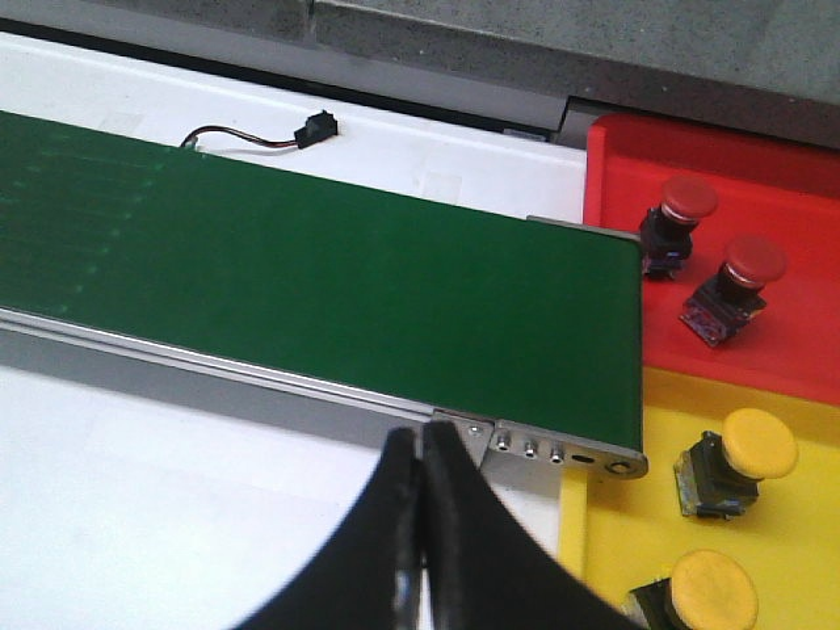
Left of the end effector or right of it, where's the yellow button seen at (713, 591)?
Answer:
right
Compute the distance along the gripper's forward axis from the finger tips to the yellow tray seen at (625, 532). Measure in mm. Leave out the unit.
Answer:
210
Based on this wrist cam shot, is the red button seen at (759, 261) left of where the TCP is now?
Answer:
No
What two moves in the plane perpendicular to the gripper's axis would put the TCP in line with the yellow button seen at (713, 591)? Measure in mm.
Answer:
127 right and 151 down
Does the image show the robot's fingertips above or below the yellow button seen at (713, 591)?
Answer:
Above
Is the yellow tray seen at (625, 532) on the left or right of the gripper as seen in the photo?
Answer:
right
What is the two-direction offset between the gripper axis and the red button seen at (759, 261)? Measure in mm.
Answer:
209 right and 49 down
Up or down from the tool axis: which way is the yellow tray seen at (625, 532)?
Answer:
down
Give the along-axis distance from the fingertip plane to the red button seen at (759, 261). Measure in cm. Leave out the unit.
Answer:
29.2
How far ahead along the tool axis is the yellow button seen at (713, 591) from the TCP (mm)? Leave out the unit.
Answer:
128
